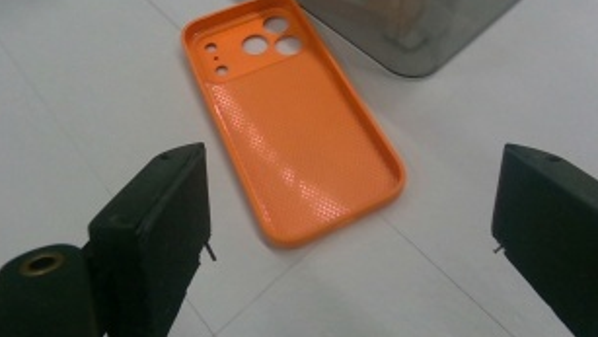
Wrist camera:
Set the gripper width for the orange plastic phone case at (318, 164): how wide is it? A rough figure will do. about 0.07 m
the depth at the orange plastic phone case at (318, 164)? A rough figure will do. about 0.22 m
